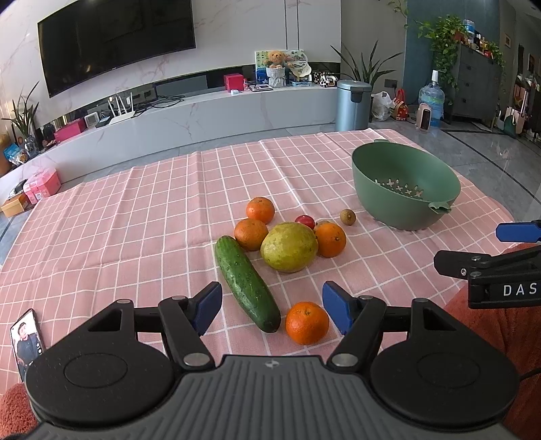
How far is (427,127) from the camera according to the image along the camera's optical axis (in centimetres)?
174.7

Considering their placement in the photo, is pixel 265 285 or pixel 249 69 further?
pixel 249 69

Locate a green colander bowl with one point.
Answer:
(405,189)

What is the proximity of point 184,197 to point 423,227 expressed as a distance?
1.361 feet

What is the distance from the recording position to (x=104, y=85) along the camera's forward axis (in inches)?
52.32

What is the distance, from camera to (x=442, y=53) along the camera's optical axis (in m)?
1.63

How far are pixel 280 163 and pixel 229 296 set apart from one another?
0.33 meters

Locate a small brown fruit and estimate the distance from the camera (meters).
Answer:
(348, 215), 0.362 meters

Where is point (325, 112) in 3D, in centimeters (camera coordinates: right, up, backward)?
(41.2, 86.7, -175.1)

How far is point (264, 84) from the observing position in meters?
1.66

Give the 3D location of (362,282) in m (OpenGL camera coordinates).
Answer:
(0.114, -0.070, -0.294)

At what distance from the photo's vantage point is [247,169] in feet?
1.70

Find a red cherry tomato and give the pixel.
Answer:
[305,222]

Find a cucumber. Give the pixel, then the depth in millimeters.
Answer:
(246, 282), 266 millimeters

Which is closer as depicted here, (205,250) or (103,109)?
(205,250)

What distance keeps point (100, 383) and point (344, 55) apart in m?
2.31

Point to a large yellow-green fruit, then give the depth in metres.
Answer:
(289, 246), 0.278 metres

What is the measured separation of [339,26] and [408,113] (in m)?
1.11

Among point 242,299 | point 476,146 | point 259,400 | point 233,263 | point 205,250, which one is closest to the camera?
point 259,400

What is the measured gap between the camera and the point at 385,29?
1.56 metres

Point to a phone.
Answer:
(25,338)

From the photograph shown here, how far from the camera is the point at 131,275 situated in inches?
12.40

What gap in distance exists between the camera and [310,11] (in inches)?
54.55
